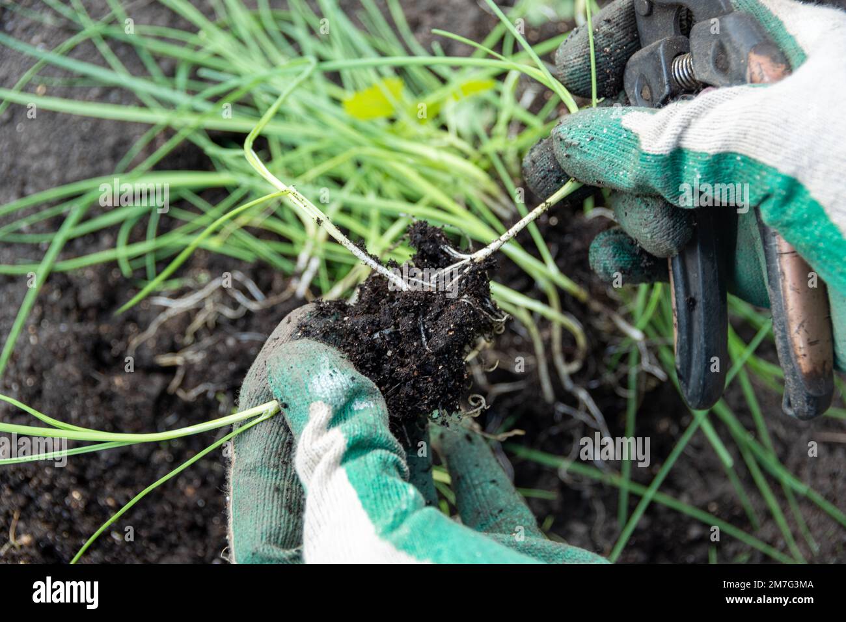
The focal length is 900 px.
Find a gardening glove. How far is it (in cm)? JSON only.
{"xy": [364, 477], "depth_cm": 24.6}
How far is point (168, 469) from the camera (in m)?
0.36
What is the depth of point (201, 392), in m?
0.37
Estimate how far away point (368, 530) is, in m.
0.24
